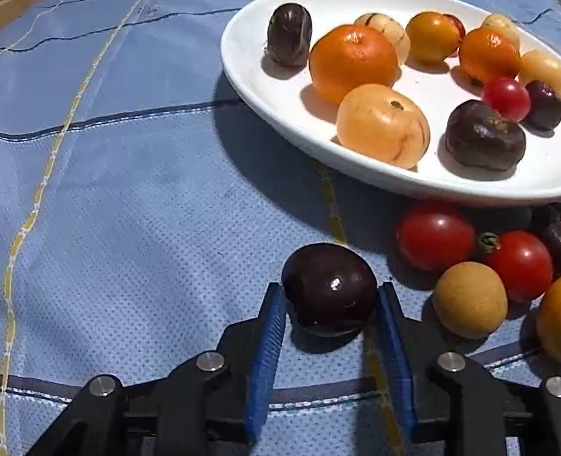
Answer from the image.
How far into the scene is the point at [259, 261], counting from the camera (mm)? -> I'd estimate 144 millimeters.
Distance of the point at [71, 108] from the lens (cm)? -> Somewhere near 21.5 centimeters.
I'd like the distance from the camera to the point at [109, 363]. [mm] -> 118 millimeters or so.
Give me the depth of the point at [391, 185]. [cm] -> The point at [391, 185] sits about 12.8 centimeters away.
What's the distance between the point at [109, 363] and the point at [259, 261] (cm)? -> My estimate is 7.3 centimeters.
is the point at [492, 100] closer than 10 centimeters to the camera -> no
